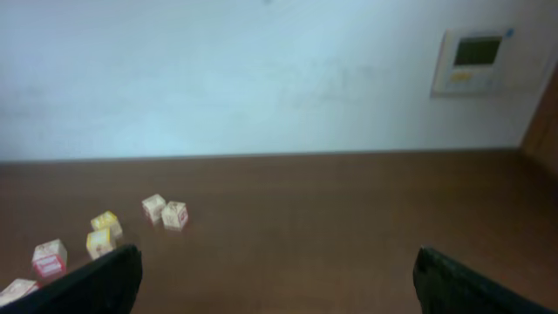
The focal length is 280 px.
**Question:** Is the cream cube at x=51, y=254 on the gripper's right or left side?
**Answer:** left

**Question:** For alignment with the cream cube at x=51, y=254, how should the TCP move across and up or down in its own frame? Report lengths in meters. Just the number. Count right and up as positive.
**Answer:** [-0.315, -0.215]

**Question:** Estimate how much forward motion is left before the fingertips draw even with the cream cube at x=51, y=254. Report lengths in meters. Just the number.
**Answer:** 0.224

